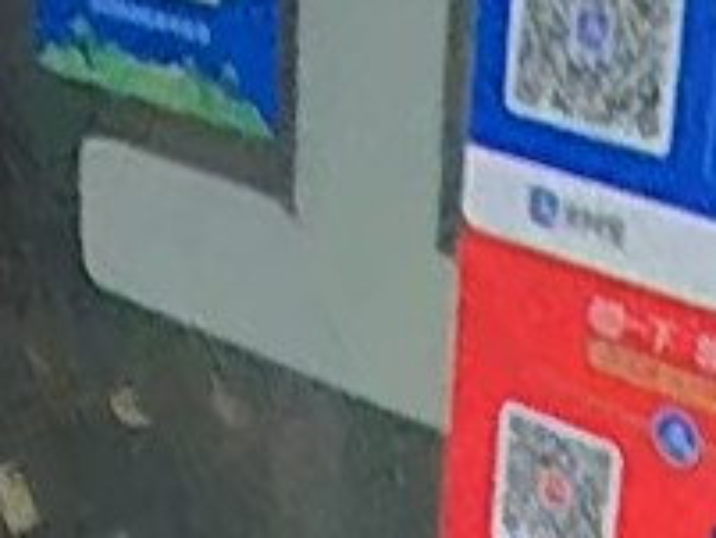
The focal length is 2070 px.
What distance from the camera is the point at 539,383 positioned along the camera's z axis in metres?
0.590

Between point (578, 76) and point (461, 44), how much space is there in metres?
0.044

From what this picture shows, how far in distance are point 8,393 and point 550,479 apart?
0.407 m

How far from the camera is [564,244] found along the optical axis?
0.577 metres

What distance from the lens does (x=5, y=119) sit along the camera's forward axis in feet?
2.545

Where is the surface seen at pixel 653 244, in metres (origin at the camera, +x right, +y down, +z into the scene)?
(0.079, -0.007, 0.552)

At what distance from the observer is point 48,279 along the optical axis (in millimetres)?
895

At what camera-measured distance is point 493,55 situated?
57.2 cm

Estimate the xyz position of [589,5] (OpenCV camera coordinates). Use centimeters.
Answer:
(6.1, -6.9, 54.1)

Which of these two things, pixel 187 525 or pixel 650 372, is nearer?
pixel 650 372

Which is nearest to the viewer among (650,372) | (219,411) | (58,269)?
(650,372)

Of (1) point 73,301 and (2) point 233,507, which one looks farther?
(1) point 73,301

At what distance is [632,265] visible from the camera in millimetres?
561

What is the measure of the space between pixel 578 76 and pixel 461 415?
0.376 feet

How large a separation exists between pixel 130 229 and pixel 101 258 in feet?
0.047

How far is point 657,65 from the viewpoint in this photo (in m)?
0.531

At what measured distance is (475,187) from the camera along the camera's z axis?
589mm

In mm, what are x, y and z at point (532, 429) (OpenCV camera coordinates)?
(50, 46, 591)

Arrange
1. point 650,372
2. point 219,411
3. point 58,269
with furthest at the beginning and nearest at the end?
point 58,269
point 219,411
point 650,372

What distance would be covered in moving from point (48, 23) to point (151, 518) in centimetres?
18.2

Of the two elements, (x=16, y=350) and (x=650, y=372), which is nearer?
(x=650, y=372)

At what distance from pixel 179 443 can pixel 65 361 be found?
8.56 inches

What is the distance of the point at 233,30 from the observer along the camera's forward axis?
649mm
